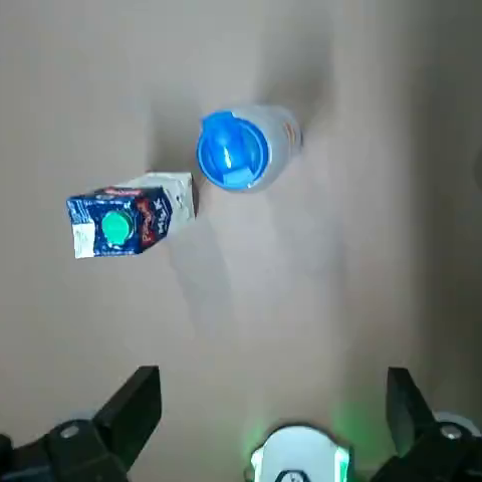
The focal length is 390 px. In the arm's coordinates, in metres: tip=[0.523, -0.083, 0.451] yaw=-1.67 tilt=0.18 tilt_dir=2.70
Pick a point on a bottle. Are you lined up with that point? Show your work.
Bottle: at (247, 145)
Spot straight below the gripper: (314, 190)
Error right in the image ≈ -0.048 m
Error up in the image ≈ 0.080 m
Image right, in the arm's axes = (cos(yaw), sin(yaw)) = (cos(-1.67), sin(-1.67)) = (-0.099, -0.995)
Image up, in the arm's axes = (-sin(yaw), cos(yaw)) = (0.995, -0.099)
Move = error right × image right + error up × image up = -0.048 × (-0.099, -0.995) + 0.080 × (0.995, -0.099) = (0.084, 0.040) m
New position = tip + move = (0.523, -0.083) + (0.084, 0.040) = (0.607, -0.043) m
Distance to move = √(0.084² + 0.040²) = 0.093 m
Lined up (within 0.02 m)? 0.093 ≥ 0.02, so no
